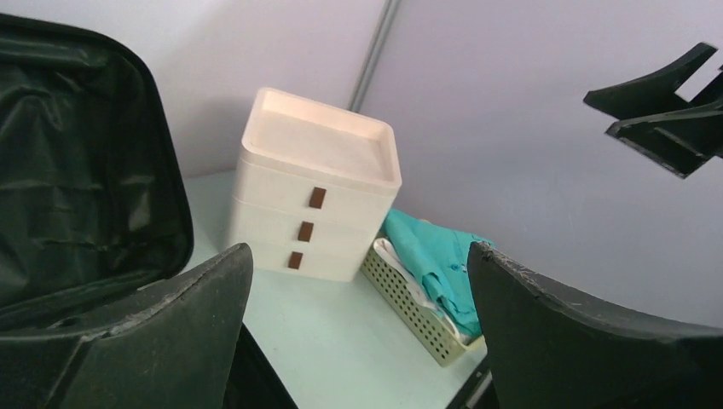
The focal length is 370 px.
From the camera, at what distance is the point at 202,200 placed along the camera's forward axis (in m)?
0.79

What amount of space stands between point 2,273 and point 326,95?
769 millimetres

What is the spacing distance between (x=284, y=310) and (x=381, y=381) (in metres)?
0.21

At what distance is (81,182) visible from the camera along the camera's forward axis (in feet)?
1.76

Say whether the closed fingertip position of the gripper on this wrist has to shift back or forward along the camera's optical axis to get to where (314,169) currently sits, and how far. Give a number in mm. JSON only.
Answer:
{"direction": "forward", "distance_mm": 429}

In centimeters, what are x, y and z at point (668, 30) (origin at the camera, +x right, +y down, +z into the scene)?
(53.6, -30.9, 63.8)

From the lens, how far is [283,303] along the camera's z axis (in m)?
0.66

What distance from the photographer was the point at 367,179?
0.61 meters

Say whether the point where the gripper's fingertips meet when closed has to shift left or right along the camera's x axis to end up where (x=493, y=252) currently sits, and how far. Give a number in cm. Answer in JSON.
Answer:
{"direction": "right", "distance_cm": 4.6}

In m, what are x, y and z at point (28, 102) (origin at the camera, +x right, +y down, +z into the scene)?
(-0.460, -0.142, 0.499)

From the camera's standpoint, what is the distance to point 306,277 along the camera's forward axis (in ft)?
2.39

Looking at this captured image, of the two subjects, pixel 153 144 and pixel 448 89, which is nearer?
pixel 153 144

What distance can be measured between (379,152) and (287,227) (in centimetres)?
23.0

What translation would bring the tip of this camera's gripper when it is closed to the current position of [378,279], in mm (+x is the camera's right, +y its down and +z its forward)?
(32, 135, 607)

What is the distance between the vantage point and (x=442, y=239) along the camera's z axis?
31.64 inches

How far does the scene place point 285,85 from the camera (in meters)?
0.89

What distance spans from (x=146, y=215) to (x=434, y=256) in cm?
53.3

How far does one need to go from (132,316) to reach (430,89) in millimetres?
957

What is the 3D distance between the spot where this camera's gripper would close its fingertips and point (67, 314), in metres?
0.46

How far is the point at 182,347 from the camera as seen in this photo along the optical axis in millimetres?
90

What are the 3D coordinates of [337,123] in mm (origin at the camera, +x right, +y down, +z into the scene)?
(-52, -163, 730)

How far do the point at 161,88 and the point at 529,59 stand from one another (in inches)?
29.60

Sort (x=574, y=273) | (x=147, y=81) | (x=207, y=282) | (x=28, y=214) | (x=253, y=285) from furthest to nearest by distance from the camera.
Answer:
(x=574, y=273)
(x=253, y=285)
(x=147, y=81)
(x=28, y=214)
(x=207, y=282)

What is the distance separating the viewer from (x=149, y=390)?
0.08m

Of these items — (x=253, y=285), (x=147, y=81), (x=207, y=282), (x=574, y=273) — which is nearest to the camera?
(x=207, y=282)

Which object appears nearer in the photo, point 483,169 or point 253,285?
point 253,285

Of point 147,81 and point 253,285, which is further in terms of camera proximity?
point 253,285
